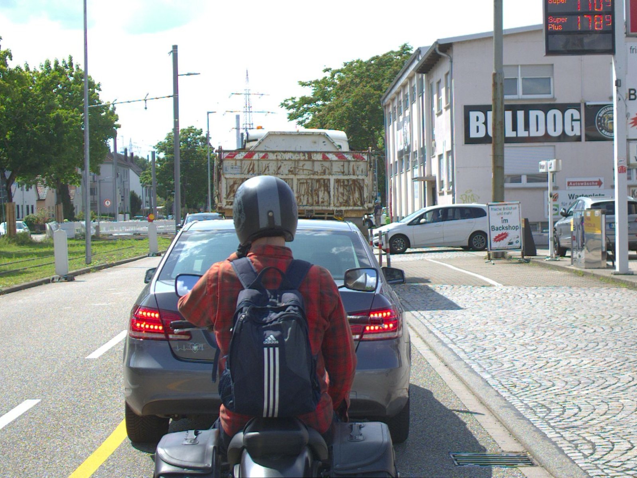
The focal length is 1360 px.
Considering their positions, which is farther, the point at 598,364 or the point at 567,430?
the point at 598,364

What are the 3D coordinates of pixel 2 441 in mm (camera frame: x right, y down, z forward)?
(-2110, 1342, 9127)

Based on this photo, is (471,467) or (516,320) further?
(516,320)

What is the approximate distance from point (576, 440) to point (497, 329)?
25.4 feet

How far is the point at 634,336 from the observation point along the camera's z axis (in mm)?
15142

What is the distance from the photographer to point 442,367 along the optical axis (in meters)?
13.5

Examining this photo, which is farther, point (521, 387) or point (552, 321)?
point (552, 321)

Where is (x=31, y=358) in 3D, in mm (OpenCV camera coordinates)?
(-3015, 1246, 14347)

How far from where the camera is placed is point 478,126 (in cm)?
4956

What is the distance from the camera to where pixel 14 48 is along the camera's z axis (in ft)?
207

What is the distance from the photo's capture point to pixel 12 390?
38.5ft

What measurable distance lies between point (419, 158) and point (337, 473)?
67.9 metres

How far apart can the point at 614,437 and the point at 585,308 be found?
10.4m

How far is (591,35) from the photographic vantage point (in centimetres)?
2542

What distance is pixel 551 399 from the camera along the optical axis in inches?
423

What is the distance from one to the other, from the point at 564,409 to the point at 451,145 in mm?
45768

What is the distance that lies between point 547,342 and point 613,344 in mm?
747

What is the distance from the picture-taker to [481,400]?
36.8 ft

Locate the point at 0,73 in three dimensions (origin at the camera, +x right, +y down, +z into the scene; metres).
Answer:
(-13.34, -6.88, 57.37)

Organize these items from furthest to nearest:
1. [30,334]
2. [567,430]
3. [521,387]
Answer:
[30,334] → [521,387] → [567,430]

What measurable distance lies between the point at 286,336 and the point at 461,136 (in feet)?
156

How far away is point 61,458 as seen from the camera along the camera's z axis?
27.9 feet

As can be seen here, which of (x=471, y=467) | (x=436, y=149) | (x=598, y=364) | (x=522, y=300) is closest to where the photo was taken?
(x=471, y=467)
